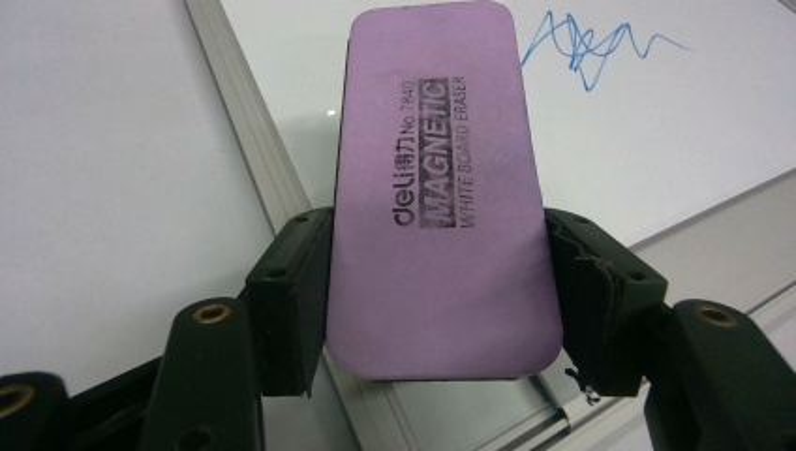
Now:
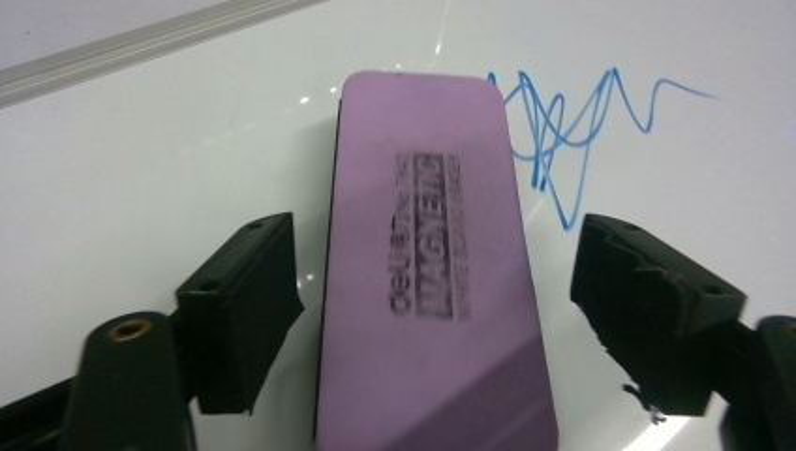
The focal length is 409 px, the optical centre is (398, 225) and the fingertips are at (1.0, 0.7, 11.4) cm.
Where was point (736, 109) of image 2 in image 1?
[704, 59]
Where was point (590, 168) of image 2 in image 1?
[605, 68]
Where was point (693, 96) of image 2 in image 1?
[676, 47]
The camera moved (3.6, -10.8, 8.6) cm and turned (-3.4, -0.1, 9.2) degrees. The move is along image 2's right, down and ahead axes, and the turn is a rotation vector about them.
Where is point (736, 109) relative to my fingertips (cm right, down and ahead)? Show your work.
Same point in image 1: (704, 59)
Lens distortion: small
With the camera's turn undone = (704, 59) rotated by (3.4, 0.1, -9.2) degrees = (681, -19)
Shift in y = -19 − 109 = -128 px
Pixels from centre = -19 − 225 = -244 px
Depth = (focal length × move down − pixels from centre × move ahead) / shift = (409 × (-10.8) − (-244) × 8.6) / (-128) = (-4417.2 − (-2098.4)) / (-128) = -2318.8 / (-128) = 18.1 cm
Right of the camera ≈ 15.2 cm
Down from the camera ≈ -5.2 cm
From the fingertips = (right, down, depth) − fingertips = (15.2, -5.2, 18.1) − (1.0, 0.7, 11.4) = (14.2, -5.9, 6.7) cm
Between the fingers? no
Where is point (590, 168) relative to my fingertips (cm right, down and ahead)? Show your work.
Same point in image 1: (605, 68)
Lens distortion: small
With the camera's turn undone = (605, 68) rotated by (3.4, 0.1, -9.2) degrees = (581, 7)
Shift in y = 7 − 168 = -161 px
Pixels from centre = 7 − 225 = -218 px
Depth = (focal length × move down − pixels from centre × move ahead) / shift = (409 × (-10.8) − (-218) × 8.6) / (-161) = (-4417.2 − (-1874.8)) / (-161) = -2542.4 / (-161) = 15.8 cm
Right of the camera = (x − centre x) × depth / focal length = (590 − 398) × 15.8 / 409 = 7.4 cm
Down from the camera = (y − centre y) × depth / focal length = (168 − 225) × 15.8 / 409 = -2.2 cm
From the fingertips = (right, down, depth) − fingertips = (7.4, -2.2, 15.8) − (1.0, 0.7, 11.4) = (6.4, -2.9, 4.4) cm
Between the fingers? no
